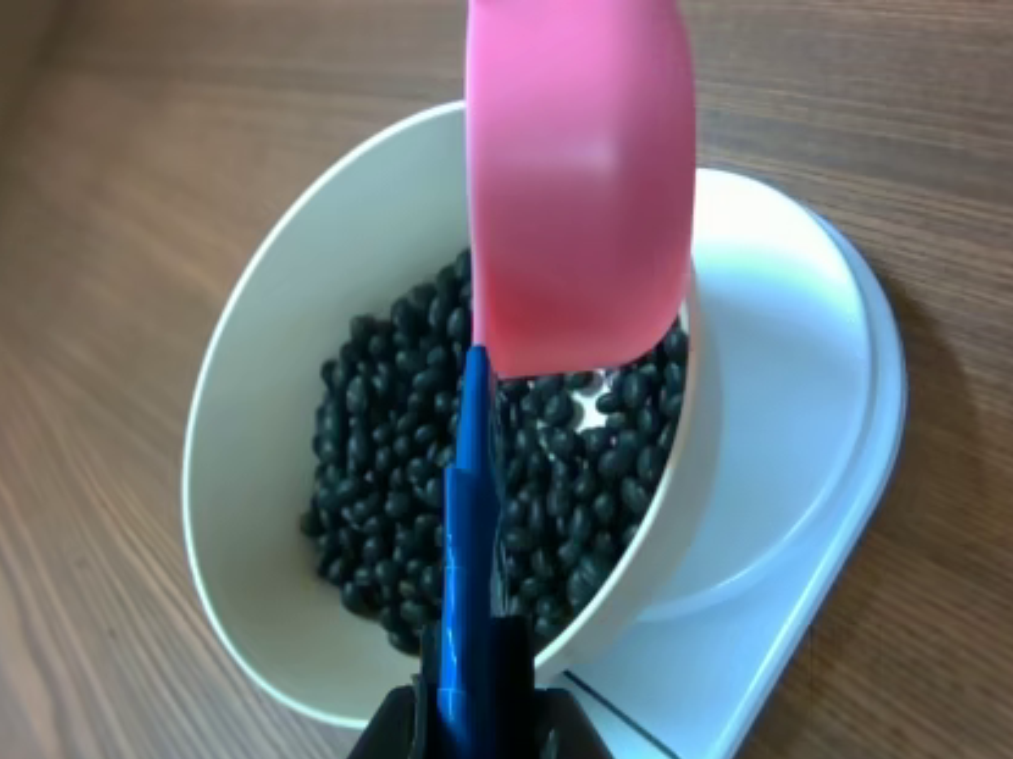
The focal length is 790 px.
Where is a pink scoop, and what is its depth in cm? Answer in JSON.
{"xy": [579, 62], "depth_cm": 11.5}
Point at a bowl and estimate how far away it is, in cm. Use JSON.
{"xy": [374, 230], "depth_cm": 24.8}
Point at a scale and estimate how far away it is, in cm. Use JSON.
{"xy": [801, 355], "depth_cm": 21.0}
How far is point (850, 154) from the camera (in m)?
0.255
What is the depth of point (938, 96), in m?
0.244
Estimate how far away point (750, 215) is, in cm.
21.9
